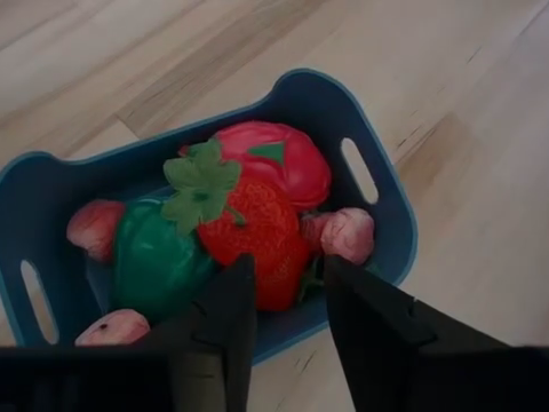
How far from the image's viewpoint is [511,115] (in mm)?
265

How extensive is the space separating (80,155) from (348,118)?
0.456 ft

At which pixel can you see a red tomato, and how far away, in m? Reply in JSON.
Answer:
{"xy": [276, 159], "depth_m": 0.162}

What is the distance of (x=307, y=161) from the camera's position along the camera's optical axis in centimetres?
17.2

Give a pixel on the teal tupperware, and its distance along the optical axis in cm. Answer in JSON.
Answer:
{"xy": [387, 205], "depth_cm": 16.9}

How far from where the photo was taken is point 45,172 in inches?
5.54

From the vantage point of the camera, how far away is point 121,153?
0.16 m

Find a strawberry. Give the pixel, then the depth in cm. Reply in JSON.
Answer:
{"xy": [254, 235], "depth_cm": 14.8}

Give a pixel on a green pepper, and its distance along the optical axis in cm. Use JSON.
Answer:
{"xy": [157, 258], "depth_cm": 14.8}

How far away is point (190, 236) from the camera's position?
151mm

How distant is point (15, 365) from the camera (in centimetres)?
3.4

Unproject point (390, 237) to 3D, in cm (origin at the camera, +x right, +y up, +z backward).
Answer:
(5.1, -1.4, -16.7)

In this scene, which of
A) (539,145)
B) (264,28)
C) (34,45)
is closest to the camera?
(34,45)

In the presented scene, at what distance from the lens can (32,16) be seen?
20.2 cm

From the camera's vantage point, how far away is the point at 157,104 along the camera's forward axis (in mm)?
208

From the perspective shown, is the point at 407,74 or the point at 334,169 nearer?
the point at 334,169

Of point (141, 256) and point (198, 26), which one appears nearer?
point (141, 256)

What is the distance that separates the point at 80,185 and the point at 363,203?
132 millimetres

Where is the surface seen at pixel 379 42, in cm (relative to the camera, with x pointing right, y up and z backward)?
(7.0, 11.0, -25.3)

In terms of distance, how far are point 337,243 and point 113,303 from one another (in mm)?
102

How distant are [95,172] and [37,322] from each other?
6.6cm
